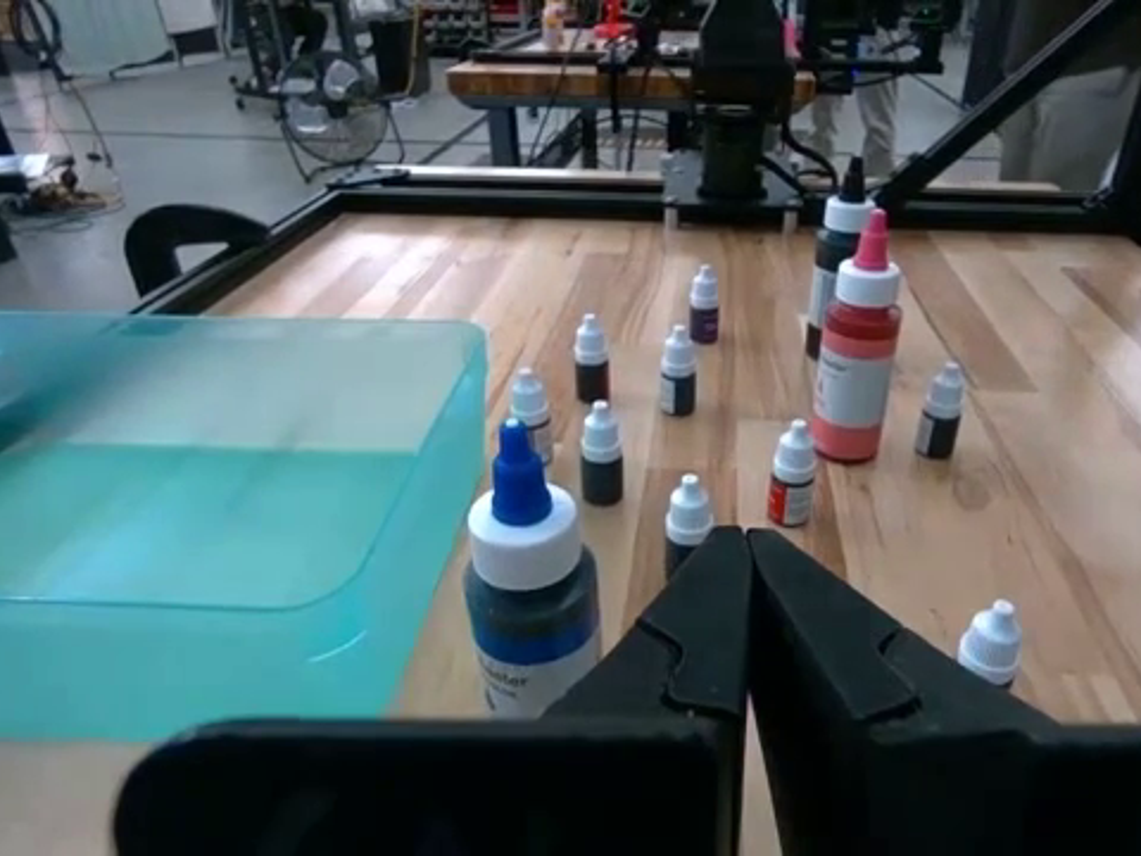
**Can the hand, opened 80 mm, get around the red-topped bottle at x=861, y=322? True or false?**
True.

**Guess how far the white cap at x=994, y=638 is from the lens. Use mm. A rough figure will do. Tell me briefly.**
Looks like 234 mm.

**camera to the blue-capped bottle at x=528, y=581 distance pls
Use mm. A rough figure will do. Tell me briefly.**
Around 184 mm.

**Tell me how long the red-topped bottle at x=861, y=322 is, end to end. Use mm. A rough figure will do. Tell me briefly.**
119 mm or so.

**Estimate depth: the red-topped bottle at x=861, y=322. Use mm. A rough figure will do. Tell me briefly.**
Close to 345 mm.

